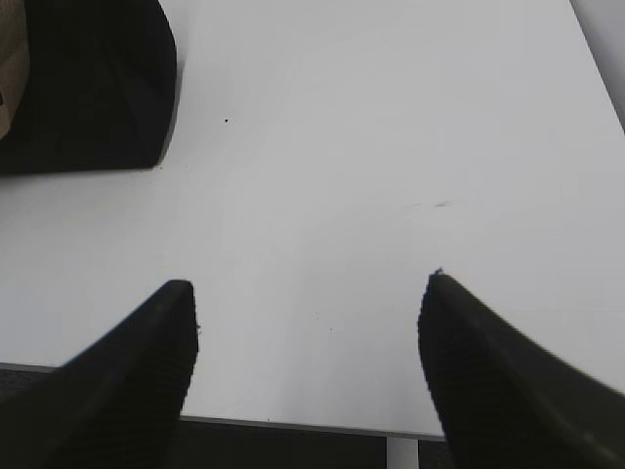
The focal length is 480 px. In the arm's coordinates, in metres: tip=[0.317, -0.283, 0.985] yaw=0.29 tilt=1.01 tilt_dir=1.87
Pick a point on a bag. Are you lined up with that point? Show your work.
Bag: at (93, 88)
Where the gripper would land, going straight down: (310, 459)
Gap right in the image ≈ -0.160 m
Gap up in the image ≈ 0.239 m
Image right, in the arm's axes = (cos(yaw), sin(yaw)) = (cos(0.29), sin(0.29)) = (0.958, 0.286)
Image up, in the arm's axes = (-sin(yaw), cos(yaw)) = (-0.286, 0.958)
Move = gap right × image right + gap up × image up = -0.160 × (0.958, 0.286) + 0.239 × (-0.286, 0.958) = (-0.222, 0.183) m
Goal = tip + move = (0.317, -0.283) + (-0.222, 0.183) = (0.095, -0.100) m
Length of the move = √((-0.222)² + 0.183²) = 0.288 m
Lined up (within 0.02 m)? 0.288 ≥ 0.02, so no
